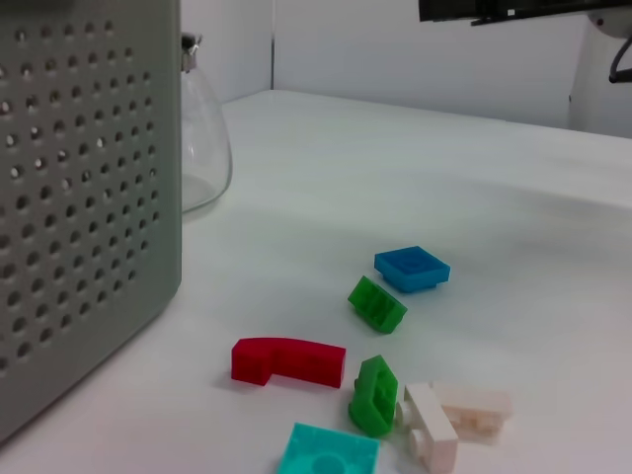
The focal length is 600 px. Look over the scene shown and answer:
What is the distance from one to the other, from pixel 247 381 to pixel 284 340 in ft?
0.08

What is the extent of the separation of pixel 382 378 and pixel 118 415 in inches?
4.24

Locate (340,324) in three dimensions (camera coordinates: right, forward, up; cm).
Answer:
(1.6, 31.0, -4.3)

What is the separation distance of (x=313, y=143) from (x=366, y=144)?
5.5 centimetres

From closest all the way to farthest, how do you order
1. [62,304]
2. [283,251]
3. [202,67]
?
[62,304] → [283,251] → [202,67]

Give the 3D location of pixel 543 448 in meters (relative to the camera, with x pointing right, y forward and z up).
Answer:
(0.091, 0.237, -0.081)

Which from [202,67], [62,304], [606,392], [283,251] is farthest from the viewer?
[202,67]

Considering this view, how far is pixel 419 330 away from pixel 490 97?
541 millimetres

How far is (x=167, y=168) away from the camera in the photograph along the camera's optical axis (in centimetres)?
27.2

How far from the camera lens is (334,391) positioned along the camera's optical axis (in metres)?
0.26

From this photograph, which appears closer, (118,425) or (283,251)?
(118,425)

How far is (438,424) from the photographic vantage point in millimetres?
224

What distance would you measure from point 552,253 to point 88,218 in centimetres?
29.9

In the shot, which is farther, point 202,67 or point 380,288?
point 202,67

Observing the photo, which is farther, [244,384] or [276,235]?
[276,235]

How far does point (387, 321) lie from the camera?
299mm

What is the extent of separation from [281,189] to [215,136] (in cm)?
7.9

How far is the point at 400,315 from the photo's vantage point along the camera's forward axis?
302 millimetres

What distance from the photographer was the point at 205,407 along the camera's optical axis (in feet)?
0.81

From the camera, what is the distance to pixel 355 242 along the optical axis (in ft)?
1.32

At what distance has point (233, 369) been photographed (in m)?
0.26

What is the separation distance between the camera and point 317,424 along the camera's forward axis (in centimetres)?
24.3

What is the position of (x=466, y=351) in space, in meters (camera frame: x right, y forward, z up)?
(0.076, 0.294, -0.054)
